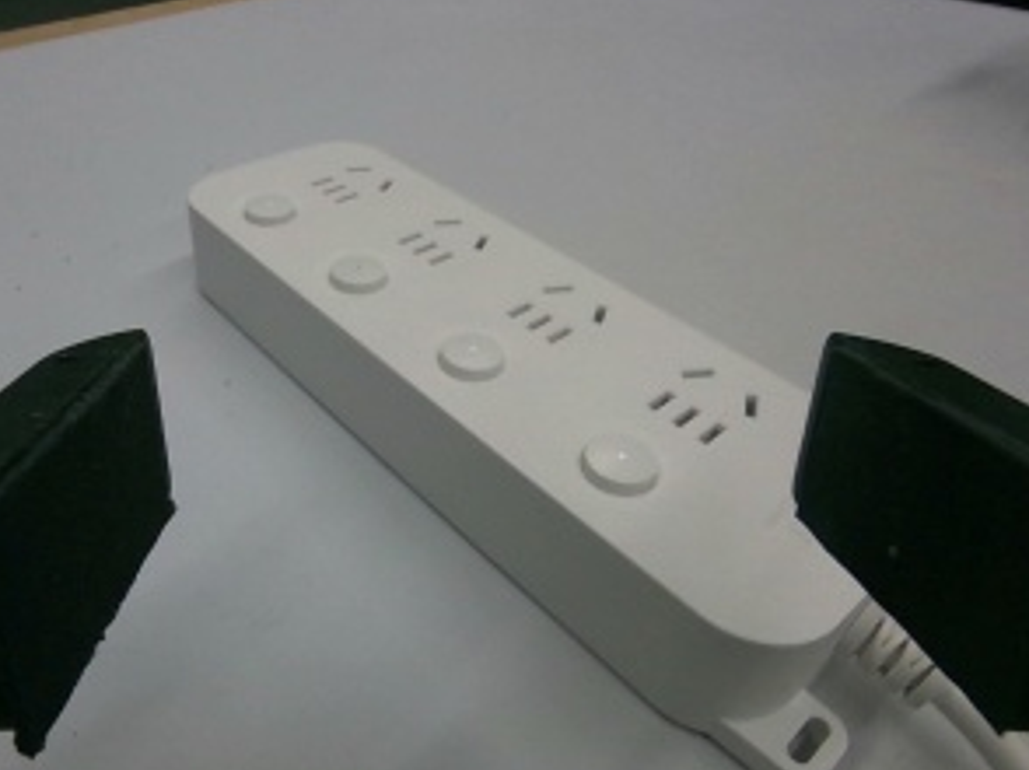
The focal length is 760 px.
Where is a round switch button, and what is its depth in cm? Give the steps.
Location: (621, 467)
Endpoints: (582, 465), (656, 465)
Span in pixels = 656 − 582 = 74 px
Real span ≈ 1.5 cm
Depth = focal length × real span ÷ span in pixels = 760 × 1.5 ÷ 74 = 15.4 cm
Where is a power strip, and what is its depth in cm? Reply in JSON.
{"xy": [589, 432], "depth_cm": 15.6}
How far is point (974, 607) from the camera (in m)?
0.072
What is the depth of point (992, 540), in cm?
7.1
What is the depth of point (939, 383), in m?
0.081
